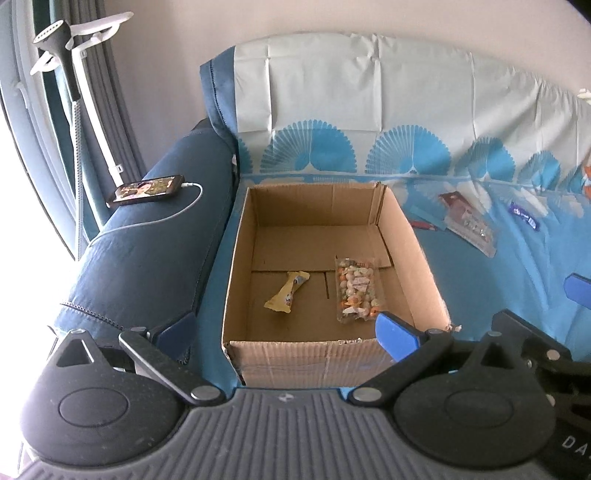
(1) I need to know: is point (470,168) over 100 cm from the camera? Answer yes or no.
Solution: No.
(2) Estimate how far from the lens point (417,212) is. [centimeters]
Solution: 64.9 cm.
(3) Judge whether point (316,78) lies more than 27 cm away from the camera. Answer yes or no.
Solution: Yes.
